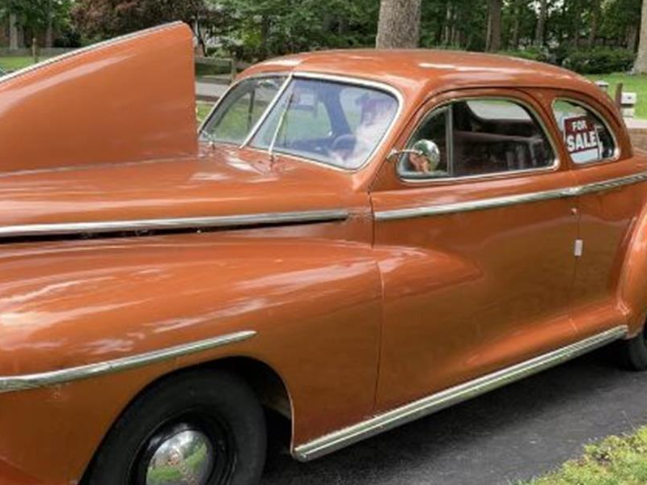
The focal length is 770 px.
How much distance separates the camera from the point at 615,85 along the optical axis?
26.2m

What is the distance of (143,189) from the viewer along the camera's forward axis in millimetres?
3017

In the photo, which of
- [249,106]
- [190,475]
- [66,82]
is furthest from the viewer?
[249,106]

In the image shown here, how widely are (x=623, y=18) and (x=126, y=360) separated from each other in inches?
1977

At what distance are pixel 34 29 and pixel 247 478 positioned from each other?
48.5 meters

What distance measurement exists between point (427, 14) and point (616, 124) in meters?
38.1

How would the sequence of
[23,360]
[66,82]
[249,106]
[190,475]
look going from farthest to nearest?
[249,106] > [66,82] > [190,475] > [23,360]

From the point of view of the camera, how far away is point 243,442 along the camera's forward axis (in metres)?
2.94

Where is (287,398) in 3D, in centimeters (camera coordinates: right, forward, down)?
(-14, 301, 60)

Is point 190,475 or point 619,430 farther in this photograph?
point 619,430

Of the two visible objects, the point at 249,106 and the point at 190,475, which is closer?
the point at 190,475

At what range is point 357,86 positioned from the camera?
12.5 ft

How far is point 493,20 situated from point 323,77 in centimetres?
3869

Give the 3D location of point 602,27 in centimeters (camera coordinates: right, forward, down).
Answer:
(1770, 5077, -1370)

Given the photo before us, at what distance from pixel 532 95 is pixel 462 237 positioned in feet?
3.56

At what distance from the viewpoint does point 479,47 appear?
46.1 m

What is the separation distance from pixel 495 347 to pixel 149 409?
1968 mm

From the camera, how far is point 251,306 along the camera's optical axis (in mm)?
2795

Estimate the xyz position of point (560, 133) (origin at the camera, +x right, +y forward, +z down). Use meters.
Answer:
(1.32, 4.44, -0.61)

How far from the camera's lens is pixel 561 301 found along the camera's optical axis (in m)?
4.36

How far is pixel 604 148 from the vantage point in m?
4.77

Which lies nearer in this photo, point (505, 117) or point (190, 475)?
point (190, 475)

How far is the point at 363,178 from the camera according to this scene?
11.3 feet
